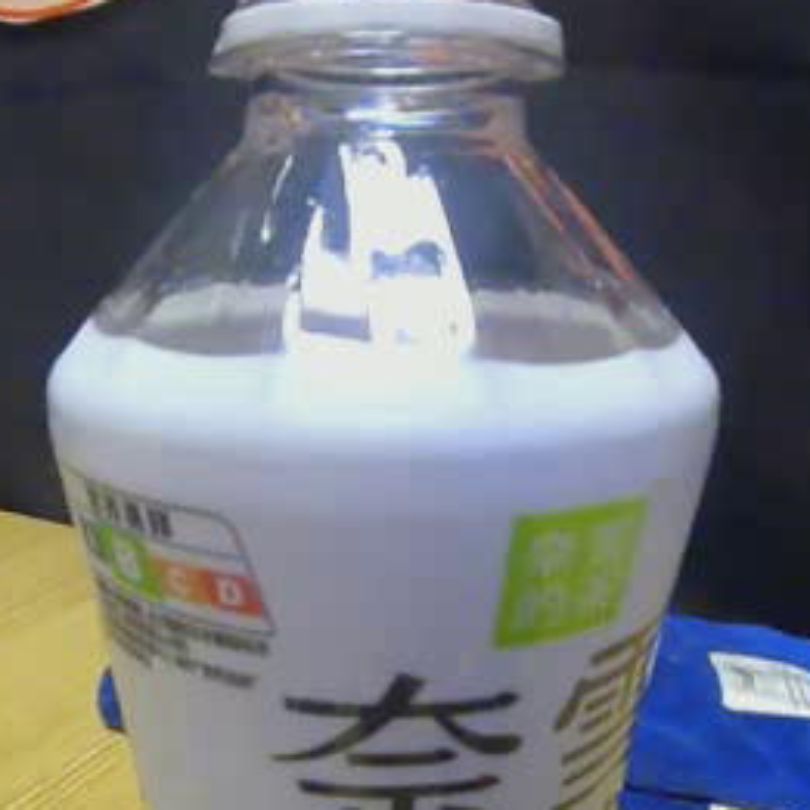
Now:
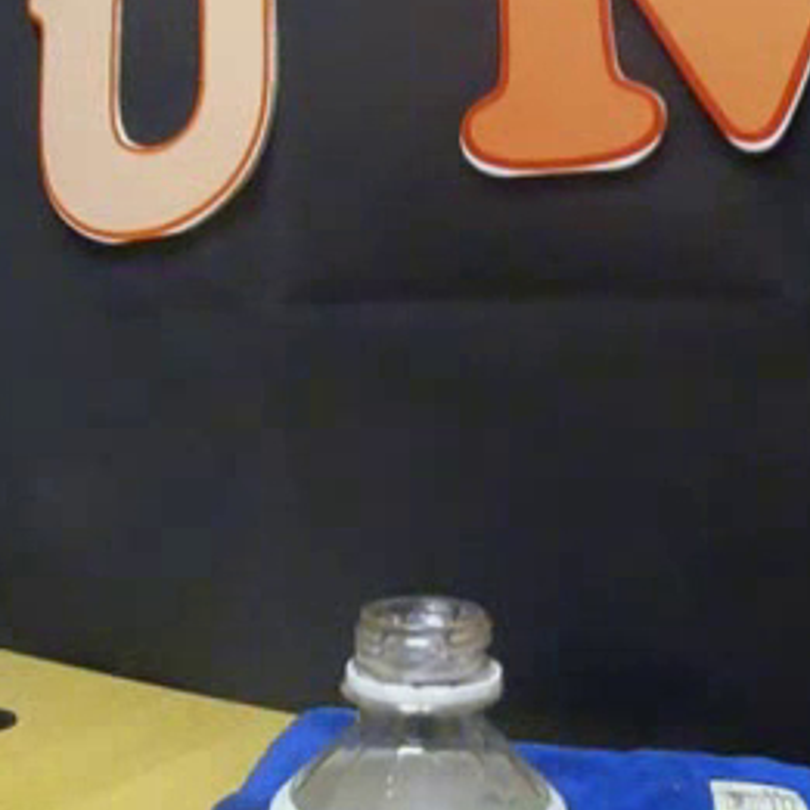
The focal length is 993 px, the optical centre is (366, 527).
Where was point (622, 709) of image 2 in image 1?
hidden
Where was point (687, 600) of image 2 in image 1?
hidden
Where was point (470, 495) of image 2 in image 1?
hidden
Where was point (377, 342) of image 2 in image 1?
hidden
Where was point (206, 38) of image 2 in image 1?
out of view
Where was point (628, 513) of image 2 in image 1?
hidden
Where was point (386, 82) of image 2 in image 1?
out of view
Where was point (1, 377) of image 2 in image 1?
out of view
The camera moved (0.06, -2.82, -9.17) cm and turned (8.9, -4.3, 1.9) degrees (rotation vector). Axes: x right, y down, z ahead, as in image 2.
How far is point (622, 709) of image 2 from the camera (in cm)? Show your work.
Match in image 1: hidden, so can't triangulate
Depth ≈ 51.4 cm
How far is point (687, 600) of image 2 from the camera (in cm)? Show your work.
Match in image 1: hidden, so can't triangulate
Depth ≈ 48.5 cm
